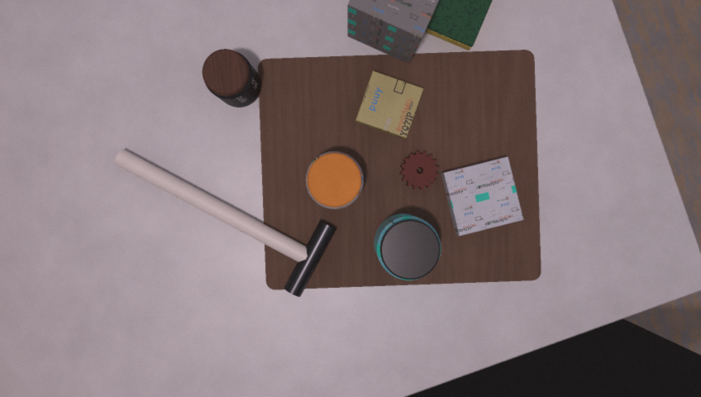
> In this picture, how far from the camera is the hammer at [238, 220] in centimetres? A rough figure will do. Digits only.
92
> Is the jar at [407, 246] nearer the camera than the spot at [659, 73], or is it the reverse?
jar at [407, 246]
> Report the depth value at the box at [482, 196]. (in centimetres) A rough figure will do. Digits only.
91
> In three-dimensional space, how far apart are the jar at [407, 246] and the box at [482, 196] in centimetres? A rough figure will do. Digits only.
16
> In three-dimensional space, how far apart are the hammer at [238, 220] and the spot at [423, 387] in centimetres? A rough figure will do. Digits only.
36
> distance camera the spot at [7, 155]
(in centimetres) A rough figure will do. Digits only.
94
